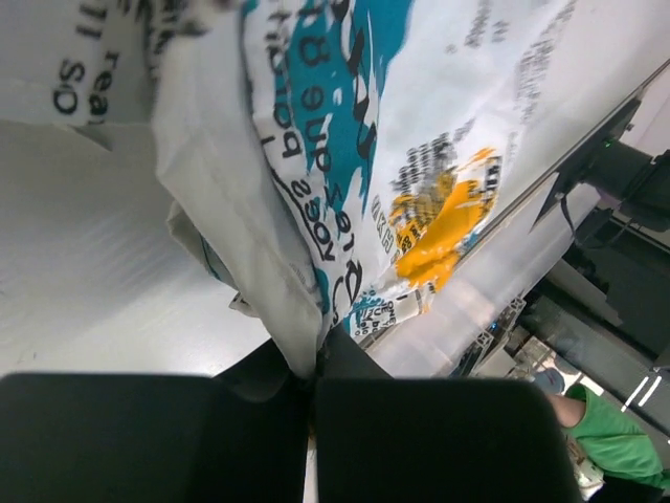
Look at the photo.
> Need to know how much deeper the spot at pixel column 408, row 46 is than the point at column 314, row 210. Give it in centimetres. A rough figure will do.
3
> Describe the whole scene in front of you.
Your two dark gripper fingers hold a crumpled white plastic bag printed with teal, yellow-orange and black text above a pale, smooth surface. Beyond the surface's edge on the right there is dark equipment and a cluttered room. A person in a green top is partly visible at the lower right.
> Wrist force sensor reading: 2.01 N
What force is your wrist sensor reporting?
The wrist force sensor reports 2.01 N.
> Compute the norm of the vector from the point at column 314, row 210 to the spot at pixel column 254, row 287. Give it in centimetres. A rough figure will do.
2
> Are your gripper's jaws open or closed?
Closed on the bag
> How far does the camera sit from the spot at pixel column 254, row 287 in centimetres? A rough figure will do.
9
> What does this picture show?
A dark two-fingered gripper is pinching a crumpled plastic bag with teal, black and yellow-orange printing over a pale surface.
